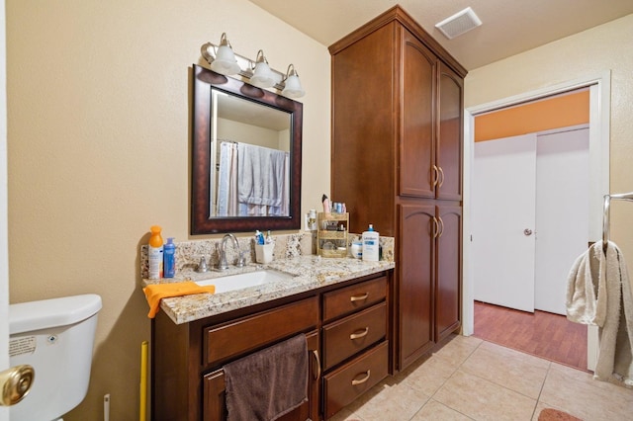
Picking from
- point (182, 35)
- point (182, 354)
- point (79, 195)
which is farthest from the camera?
point (182, 35)

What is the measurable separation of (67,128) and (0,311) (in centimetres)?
104

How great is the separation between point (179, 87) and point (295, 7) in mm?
890

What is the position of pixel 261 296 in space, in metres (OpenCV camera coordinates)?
(-0.21, 0.33, 1.04)

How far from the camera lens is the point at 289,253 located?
180 centimetres

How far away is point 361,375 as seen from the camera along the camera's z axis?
151 centimetres

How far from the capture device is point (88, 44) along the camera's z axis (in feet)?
3.80

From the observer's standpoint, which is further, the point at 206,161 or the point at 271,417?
the point at 206,161

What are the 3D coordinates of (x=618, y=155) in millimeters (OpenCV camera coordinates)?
(1997, -363, 1804)

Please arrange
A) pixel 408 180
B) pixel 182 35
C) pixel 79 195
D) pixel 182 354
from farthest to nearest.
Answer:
pixel 408 180
pixel 182 35
pixel 79 195
pixel 182 354

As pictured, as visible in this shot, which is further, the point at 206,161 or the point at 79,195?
the point at 206,161

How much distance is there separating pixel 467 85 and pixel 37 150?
2954mm

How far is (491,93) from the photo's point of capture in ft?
7.62

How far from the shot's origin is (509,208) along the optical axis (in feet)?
10.1

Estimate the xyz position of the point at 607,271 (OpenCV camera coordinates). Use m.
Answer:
(1.13, 0.24, 1.06)

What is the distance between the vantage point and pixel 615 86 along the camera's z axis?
181 centimetres

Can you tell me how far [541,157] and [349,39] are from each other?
8.43 ft

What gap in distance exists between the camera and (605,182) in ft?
6.02

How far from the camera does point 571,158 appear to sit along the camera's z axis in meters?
2.82

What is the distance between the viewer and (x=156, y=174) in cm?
133

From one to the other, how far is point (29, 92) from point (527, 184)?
3.90 metres

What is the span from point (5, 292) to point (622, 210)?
2848 millimetres
